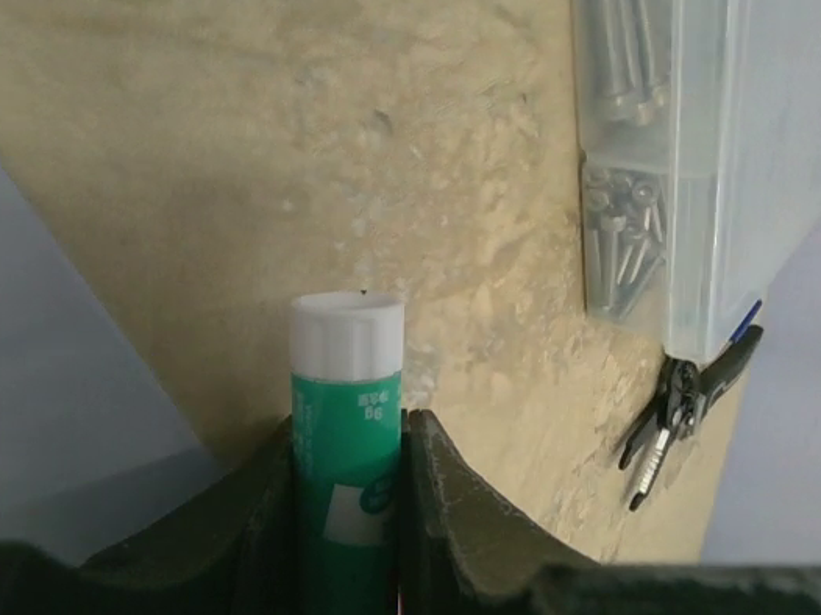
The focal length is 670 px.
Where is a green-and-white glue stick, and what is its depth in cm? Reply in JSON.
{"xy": [345, 336], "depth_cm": 10.7}
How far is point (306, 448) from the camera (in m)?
0.113
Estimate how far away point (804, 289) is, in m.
0.443
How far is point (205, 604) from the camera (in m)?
0.060
